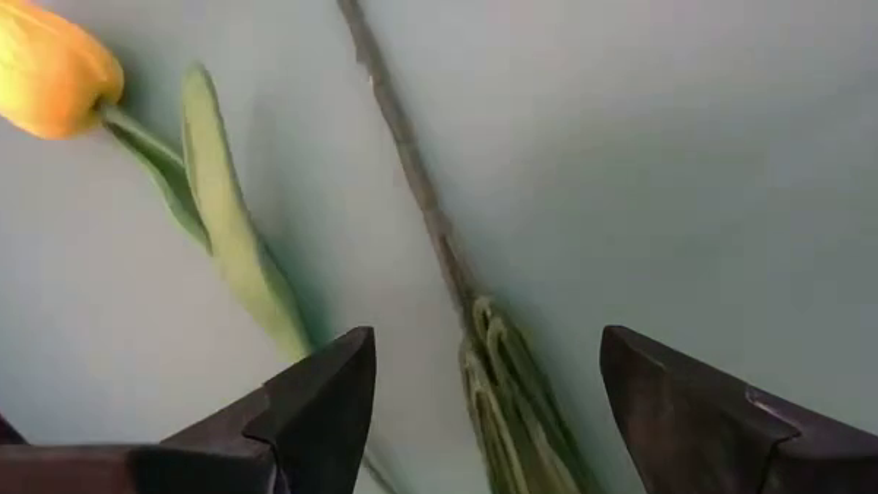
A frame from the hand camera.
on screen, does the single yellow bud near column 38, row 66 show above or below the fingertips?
above
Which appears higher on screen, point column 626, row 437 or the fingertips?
the fingertips
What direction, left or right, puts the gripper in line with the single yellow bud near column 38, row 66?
left
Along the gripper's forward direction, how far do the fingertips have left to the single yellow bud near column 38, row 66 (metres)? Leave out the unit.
0.046
